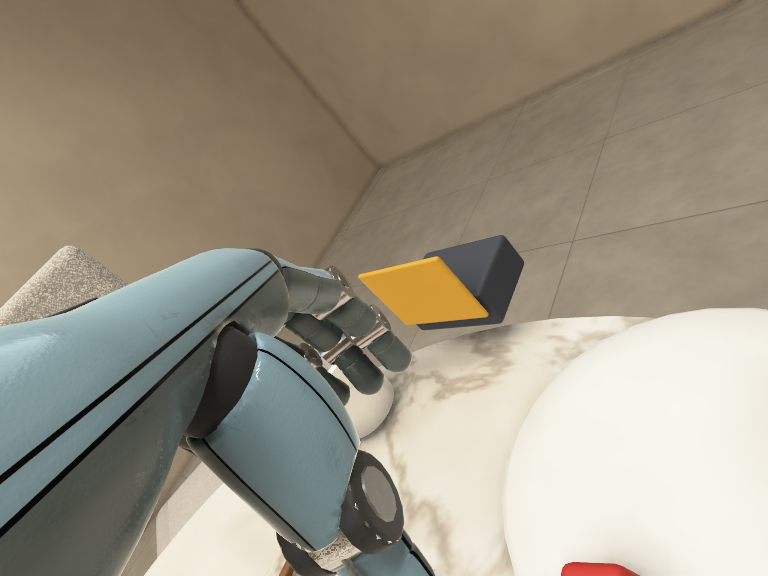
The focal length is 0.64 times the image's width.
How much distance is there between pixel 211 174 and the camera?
2938 millimetres

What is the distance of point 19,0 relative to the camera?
2.40 m

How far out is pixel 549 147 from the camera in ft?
7.72

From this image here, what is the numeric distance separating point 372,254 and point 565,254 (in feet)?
4.31

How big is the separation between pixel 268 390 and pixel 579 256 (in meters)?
1.77

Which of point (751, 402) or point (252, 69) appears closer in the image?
point (751, 402)

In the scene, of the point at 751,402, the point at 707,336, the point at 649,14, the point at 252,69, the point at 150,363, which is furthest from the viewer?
the point at 252,69

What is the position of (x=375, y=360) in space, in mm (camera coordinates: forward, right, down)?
(2128, -36, 309)

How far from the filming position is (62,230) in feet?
7.88

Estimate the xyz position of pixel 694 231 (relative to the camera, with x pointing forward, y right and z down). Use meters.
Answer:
(1.469, 0.914, -0.166)

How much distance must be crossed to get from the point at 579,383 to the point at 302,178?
3.14 m

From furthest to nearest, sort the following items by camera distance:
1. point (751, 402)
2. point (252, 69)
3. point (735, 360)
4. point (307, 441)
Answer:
point (252, 69) → point (735, 360) → point (751, 402) → point (307, 441)

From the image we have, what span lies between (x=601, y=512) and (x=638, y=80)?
94.23 inches

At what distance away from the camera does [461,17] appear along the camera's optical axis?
8.765 feet

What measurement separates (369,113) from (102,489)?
362.4cm

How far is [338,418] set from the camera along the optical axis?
0.11m

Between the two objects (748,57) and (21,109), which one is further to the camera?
(21,109)

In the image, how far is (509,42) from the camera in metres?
2.67

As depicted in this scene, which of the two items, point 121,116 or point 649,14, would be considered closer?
point 649,14

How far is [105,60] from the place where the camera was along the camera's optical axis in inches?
103.46

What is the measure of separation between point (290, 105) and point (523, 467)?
3.36m

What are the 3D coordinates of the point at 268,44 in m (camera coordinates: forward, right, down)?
(3.318, -0.769, -1.620)

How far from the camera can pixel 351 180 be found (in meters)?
3.65
